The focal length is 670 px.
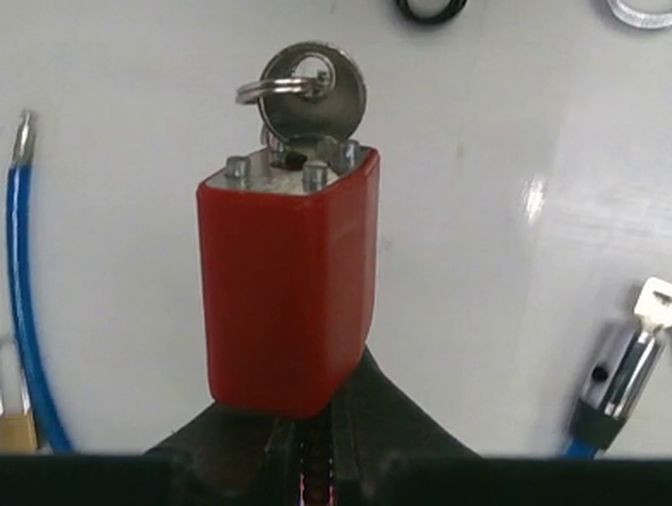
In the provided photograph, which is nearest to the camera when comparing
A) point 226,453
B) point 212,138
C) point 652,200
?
point 226,453

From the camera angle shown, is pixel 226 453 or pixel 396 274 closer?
pixel 226 453

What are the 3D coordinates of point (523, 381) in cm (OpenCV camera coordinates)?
(9.5, 6.5, 34.1)

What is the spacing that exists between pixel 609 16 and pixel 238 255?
1.031 feet

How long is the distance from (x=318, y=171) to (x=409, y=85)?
28.7cm

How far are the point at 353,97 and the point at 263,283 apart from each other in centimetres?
2.9

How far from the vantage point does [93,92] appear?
40.0 cm

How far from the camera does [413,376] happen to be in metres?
0.354

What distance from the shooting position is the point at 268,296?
84mm

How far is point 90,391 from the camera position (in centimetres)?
40.0

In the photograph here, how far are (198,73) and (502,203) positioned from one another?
18.8 centimetres

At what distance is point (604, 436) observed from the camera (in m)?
0.314

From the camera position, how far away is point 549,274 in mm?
339

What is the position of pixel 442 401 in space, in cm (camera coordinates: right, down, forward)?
(5.6, 7.8, 35.1)

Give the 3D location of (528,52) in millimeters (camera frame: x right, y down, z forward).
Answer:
(99, -103, 341)

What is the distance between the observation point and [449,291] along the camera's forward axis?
1.149 ft

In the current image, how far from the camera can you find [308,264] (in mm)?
81

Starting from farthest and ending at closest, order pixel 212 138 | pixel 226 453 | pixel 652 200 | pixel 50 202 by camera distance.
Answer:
1. pixel 50 202
2. pixel 212 138
3. pixel 652 200
4. pixel 226 453

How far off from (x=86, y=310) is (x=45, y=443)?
0.276 feet

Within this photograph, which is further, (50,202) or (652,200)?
(50,202)

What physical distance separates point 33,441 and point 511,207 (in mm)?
308

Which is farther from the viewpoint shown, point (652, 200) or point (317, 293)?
point (652, 200)

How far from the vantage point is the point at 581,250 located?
1.099 feet
